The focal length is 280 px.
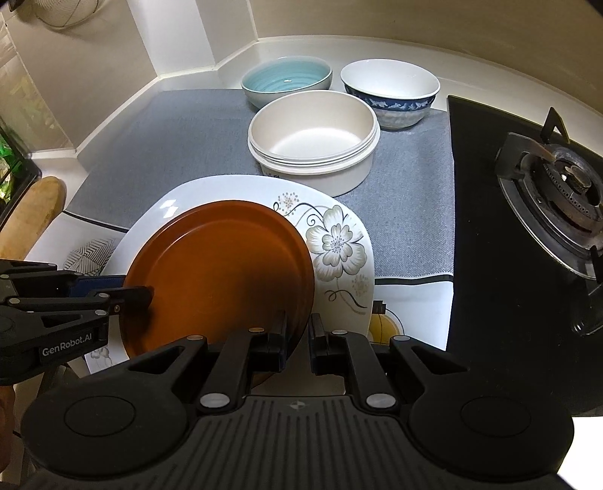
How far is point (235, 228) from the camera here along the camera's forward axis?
0.618 feet

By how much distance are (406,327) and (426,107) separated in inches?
9.48

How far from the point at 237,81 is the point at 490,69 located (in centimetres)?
45.6

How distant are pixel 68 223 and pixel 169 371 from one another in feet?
1.236

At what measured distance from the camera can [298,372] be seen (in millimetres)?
129

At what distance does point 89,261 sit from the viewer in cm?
25.8

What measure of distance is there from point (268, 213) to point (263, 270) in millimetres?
37

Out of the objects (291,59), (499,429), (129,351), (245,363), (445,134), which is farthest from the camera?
(291,59)

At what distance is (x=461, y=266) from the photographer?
0.645ft

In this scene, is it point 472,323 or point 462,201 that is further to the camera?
point 462,201

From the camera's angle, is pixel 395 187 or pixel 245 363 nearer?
pixel 245 363

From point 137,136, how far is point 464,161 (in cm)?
46.7

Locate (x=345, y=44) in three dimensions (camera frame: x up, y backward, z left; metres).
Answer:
(0.373, -0.400, -0.092)

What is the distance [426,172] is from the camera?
242 millimetres

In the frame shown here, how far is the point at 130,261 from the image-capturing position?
203mm

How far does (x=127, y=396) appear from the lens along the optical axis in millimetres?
51

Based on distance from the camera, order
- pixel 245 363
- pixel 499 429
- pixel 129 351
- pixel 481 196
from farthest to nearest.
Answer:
pixel 481 196 → pixel 129 351 → pixel 245 363 → pixel 499 429

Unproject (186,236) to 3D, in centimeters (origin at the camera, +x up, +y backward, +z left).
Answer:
(1.1, -19.5, 7.9)

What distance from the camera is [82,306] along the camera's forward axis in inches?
4.81

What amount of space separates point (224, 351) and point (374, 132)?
0.214 m

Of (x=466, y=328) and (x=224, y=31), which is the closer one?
(x=466, y=328)

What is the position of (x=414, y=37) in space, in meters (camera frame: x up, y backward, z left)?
(0.370, -0.348, -0.207)

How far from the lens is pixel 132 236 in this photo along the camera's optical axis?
219mm
